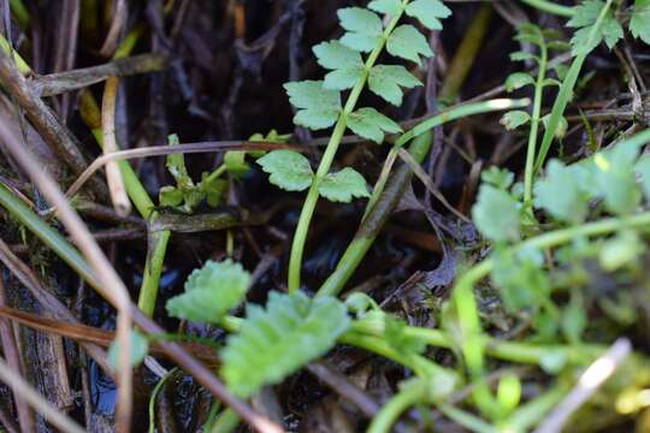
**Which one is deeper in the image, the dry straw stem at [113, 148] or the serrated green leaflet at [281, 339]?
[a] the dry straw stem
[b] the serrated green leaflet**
a

